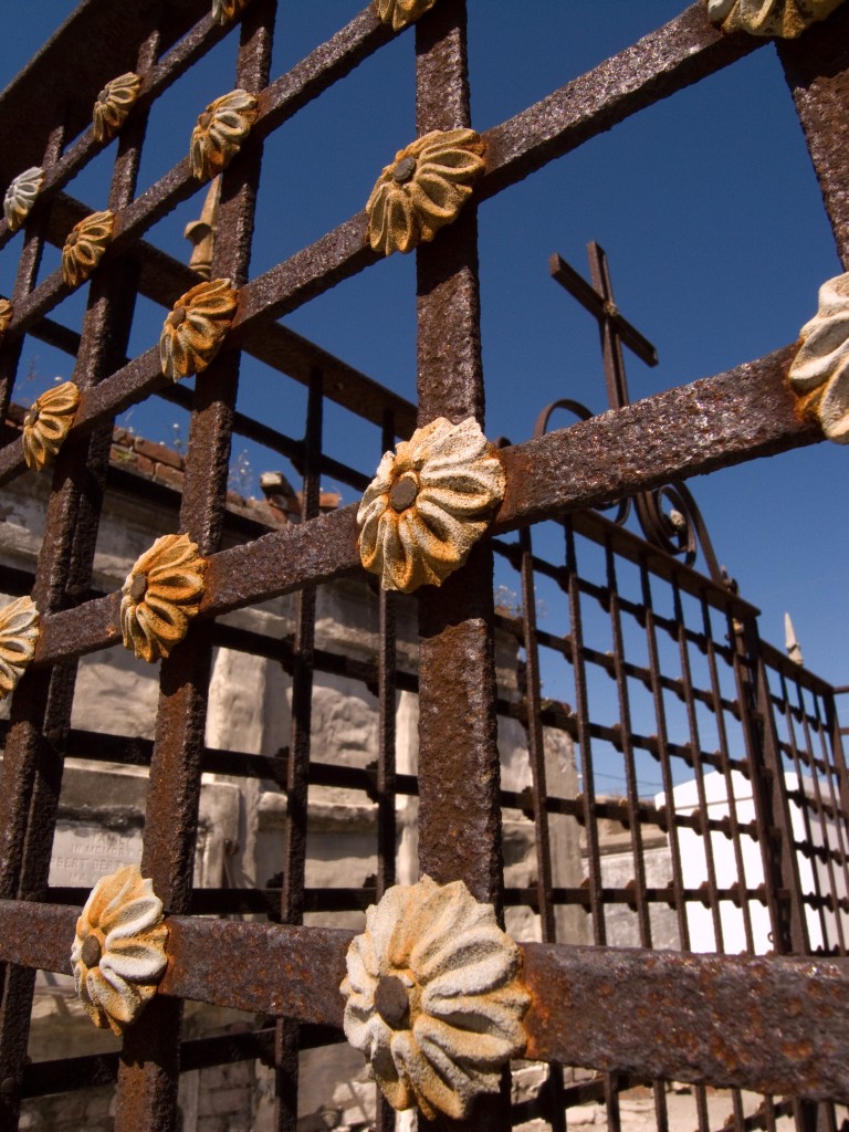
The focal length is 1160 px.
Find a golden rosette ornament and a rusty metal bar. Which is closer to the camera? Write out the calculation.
Golden rosette ornament: pixel (435, 998), depth ≈ 39.1 cm
Rusty metal bar: pixel (195, 658), depth ≈ 53.9 cm
Compare the depths: 39.1 < 53.9
Closer to the camera: golden rosette ornament
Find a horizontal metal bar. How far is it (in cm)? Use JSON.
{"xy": [532, 488], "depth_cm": 43.1}
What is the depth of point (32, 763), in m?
0.632
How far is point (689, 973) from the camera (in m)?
0.360
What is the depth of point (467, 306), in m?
0.490
